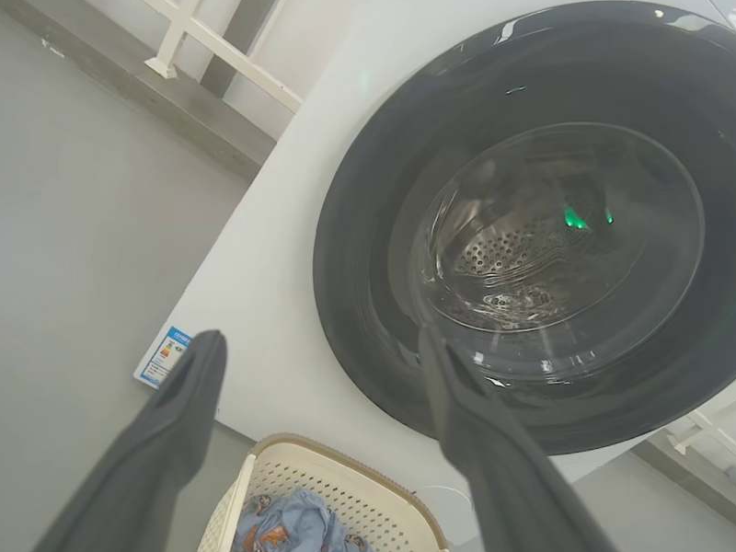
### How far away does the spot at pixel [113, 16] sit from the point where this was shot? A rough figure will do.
I'd estimate 1.01 m.

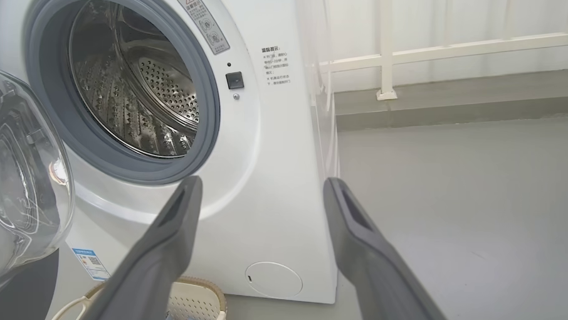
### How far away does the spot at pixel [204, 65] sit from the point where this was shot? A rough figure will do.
I'd estimate 0.37 m.

